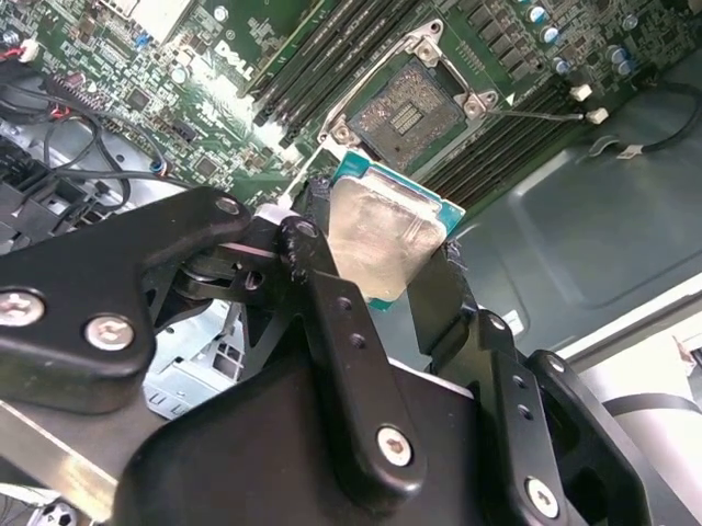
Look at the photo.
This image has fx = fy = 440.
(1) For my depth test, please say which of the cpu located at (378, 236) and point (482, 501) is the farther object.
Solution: The cpu located at (378, 236) is the more distant one.
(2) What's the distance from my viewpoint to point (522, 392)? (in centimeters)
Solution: About 9.0 cm.
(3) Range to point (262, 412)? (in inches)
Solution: Maybe 2.6 in.
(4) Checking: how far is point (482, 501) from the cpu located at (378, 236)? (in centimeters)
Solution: Around 9.1 cm, point to point.
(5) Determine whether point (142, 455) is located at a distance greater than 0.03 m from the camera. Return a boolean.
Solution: True
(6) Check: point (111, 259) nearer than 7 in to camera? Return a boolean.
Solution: True
